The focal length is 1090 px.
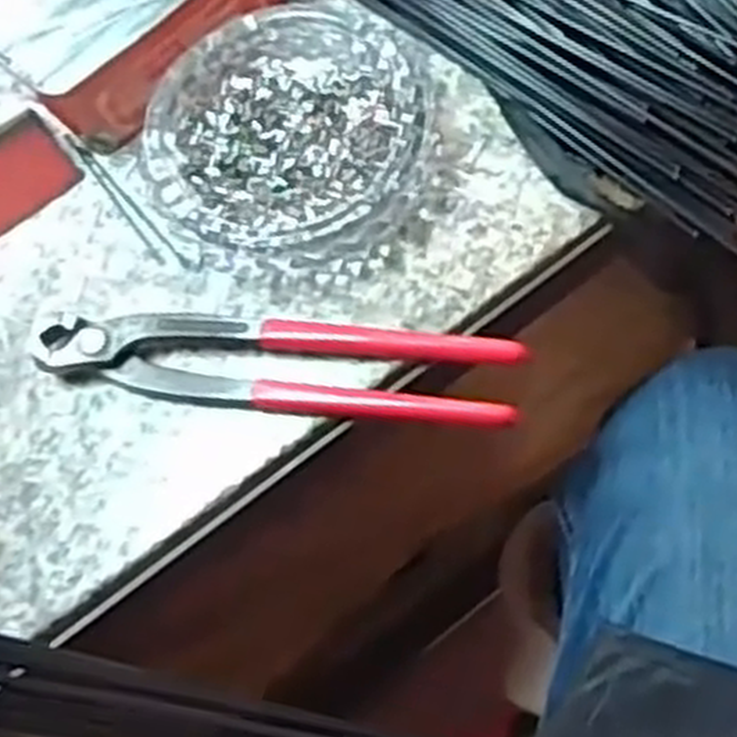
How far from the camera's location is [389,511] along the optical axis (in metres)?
1.137

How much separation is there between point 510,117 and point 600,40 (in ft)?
0.173

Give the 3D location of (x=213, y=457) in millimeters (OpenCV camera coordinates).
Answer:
(-61, 35, 461)

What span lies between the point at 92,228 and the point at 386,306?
0.141 m

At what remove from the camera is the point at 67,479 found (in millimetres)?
471

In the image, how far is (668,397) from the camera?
51.5cm

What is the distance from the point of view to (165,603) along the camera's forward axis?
3.663 ft

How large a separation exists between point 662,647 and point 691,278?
2.256ft

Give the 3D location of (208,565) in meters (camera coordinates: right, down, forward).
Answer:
(-0.151, 0.192, 1.119)

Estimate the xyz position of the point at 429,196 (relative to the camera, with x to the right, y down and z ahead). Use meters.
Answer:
(0.029, -0.077, 0.482)

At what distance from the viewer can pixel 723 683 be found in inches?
18.59

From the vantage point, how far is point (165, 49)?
1.626 ft

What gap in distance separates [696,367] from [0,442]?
1.039 ft

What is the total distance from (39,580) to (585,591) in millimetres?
247

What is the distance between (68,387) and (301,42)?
0.185 metres

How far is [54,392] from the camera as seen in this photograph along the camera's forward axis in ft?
1.588

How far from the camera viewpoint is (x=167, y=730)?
1.096 meters

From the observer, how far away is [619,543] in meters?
0.514
